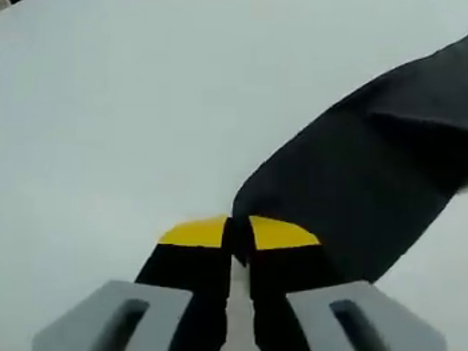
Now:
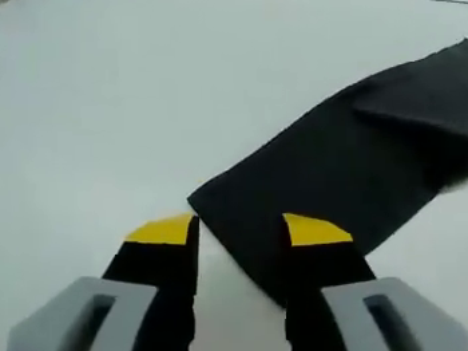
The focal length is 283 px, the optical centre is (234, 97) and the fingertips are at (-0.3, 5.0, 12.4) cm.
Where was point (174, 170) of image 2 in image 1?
[180, 181]
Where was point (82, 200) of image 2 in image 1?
[86, 212]
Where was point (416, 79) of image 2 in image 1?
[425, 78]
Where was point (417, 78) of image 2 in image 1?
[426, 77]
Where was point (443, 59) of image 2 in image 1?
[449, 55]
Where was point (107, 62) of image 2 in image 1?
[106, 71]
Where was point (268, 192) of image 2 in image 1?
[282, 199]
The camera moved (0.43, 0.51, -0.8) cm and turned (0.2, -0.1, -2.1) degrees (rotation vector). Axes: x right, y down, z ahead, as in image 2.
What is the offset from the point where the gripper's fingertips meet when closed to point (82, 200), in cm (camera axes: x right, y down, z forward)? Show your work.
Match in image 1: (86, 212)
Lens distortion: too large to triangulate
Estimated depth ≈ 16.2 cm
Right of the camera ≈ -10.3 cm
Down from the camera ≈ 6.9 cm
Offset = (right, down, depth) - fingertips = (-10.3, 6.9, 16.2) - (-0.3, 5.0, 12.4) = (-10.0, 1.9, 3.8) cm
Between the fingers? no
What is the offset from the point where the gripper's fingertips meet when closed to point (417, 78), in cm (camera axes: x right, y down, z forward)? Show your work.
Match in image 1: (426, 77)
Lens distortion: too large to triangulate
Estimated depth ≈ 19.8 cm
Right of the camera ≈ 15.1 cm
Down from the camera ≈ -1.6 cm
Offset = (right, down, depth) - fingertips = (15.1, -1.6, 19.8) - (-0.3, 5.0, 12.4) = (15.4, -6.6, 7.4) cm
Between the fingers? no
